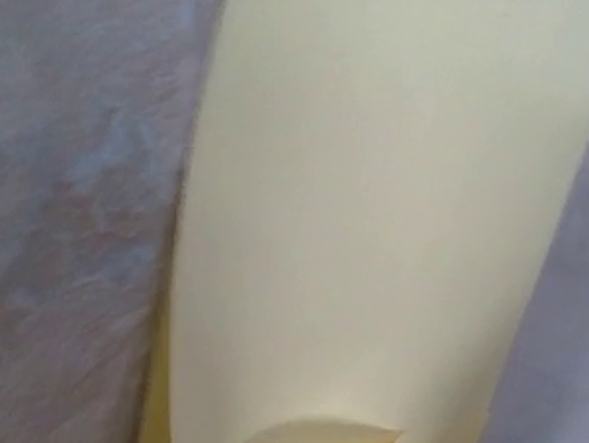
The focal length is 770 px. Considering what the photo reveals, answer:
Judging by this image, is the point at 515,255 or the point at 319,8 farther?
the point at 515,255

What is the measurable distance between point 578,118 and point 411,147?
6.2 centimetres

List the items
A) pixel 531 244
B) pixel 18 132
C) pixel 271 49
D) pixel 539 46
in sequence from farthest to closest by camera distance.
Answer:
pixel 531 244
pixel 539 46
pixel 271 49
pixel 18 132

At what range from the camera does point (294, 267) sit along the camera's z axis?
97 mm

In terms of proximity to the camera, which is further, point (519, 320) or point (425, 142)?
point (519, 320)

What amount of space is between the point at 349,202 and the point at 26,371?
0.162 ft

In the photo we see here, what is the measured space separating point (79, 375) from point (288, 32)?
0.043 metres

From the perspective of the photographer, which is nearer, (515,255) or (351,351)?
(351,351)

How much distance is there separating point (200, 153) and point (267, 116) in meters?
0.010

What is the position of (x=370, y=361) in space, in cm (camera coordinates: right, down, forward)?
(1.2, 2.2, 11.9)

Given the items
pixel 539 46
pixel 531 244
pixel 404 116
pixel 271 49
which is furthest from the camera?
pixel 531 244

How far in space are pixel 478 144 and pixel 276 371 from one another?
0.174ft

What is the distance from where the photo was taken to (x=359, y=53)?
0.314 ft

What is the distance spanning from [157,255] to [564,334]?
143 millimetres

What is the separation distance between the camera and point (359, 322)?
113 mm

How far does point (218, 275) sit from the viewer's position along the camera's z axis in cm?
8.6

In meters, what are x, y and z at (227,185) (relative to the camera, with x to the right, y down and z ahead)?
(-0.007, -0.004, 0.084)

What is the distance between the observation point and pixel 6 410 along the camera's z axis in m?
0.068

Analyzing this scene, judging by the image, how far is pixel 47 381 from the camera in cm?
7.1

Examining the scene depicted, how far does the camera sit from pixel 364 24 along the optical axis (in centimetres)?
9.5

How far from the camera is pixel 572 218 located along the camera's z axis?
171 millimetres

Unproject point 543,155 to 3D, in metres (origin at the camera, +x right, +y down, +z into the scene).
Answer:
(0.047, -0.012, 0.149)

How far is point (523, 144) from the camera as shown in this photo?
5.55 inches
